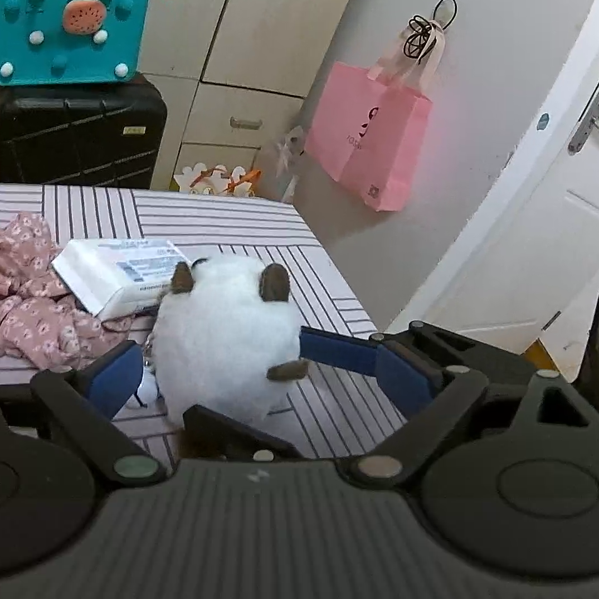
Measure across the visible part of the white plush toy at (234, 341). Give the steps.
True size ≈ 6.9 cm
Edges: (151, 354), (300, 332)
Apparent size = sqrt((300 - 151)^2 + (354 - 332)^2) = 151 px
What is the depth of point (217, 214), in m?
0.342
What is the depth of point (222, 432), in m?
0.149
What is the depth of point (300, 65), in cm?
109.9
